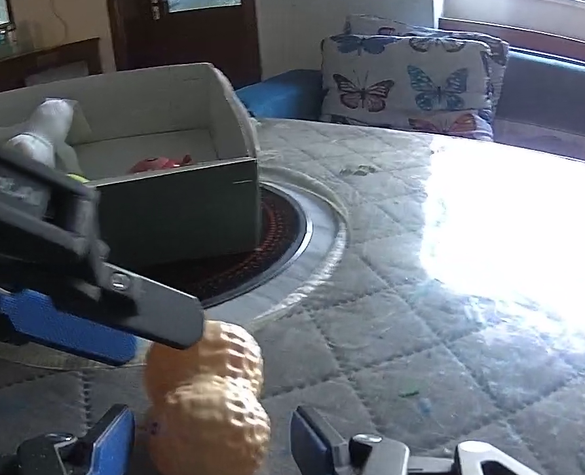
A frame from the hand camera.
nearest to cam (the sorting box seen at 172,185|the quilted bench seen at 473,368)	quilted bench
farther from viewpoint the peanut toy seen at 207,414 vs the point at 21,8	point at 21,8
the round inset plate seen at 316,244 depth (cm)	33.5
deeper object, the point at 541,139 vs the point at 365,261	point at 541,139
sensor-to-point at 550,127 distance (cm)	161.3
camera-to-point at 564,94 distance (cm)	155.9
the point at 483,125 camera distance (cm)	149.8
distance between the point at 550,127 and the sorting box seen at 172,185 (cm)	174.5
